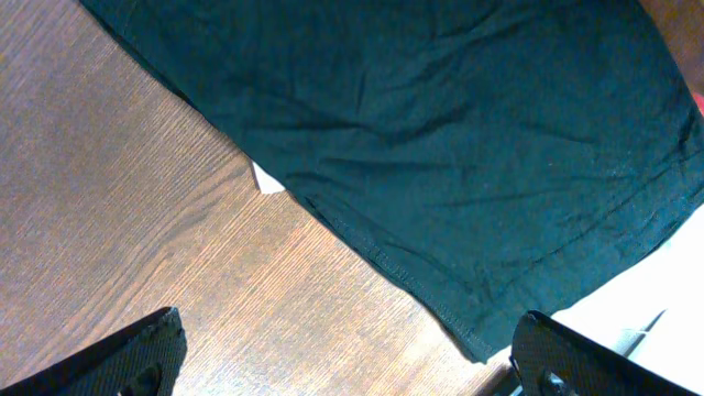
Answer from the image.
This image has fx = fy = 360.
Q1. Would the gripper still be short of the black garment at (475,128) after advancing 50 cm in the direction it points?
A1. no

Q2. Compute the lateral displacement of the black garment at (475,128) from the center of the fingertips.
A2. right 10.7 cm

